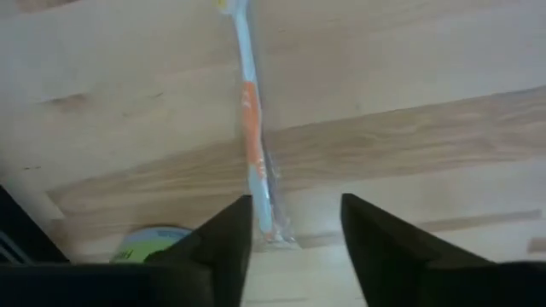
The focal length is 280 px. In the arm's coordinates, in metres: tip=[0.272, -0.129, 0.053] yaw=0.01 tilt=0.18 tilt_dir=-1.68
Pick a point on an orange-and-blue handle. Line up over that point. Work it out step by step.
Orange-and-blue handle: at (252, 128)
Spot straight below the gripper: (294, 133)
Gap right in the picture ~ -0.025 m
Gap up in the picture ~ 0.003 m
Picture right, in the arm's axes = (cos(yaw), sin(yaw)) = (cos(0.01), sin(0.01)) = (1.000, 0.010)
Picture up, in the arm's axes = (-sin(yaw), cos(yaw)) = (-0.010, 1.000)
Move = gap right * picture right + gap up * picture up = -0.025 * (1.000, 0.010) + 0.003 * (-0.010, 1.000) = (-0.025, 0.003) m
Goal = tip + move = (0.272, -0.129) + (-0.025, 0.003) = (0.247, -0.126) m
Length of the move = sqrt((-0.025)**2 + 0.003**2) = 0.025 m
Lined up to begin with (within 0.02 m)? 0.025 >= 0.02, so no
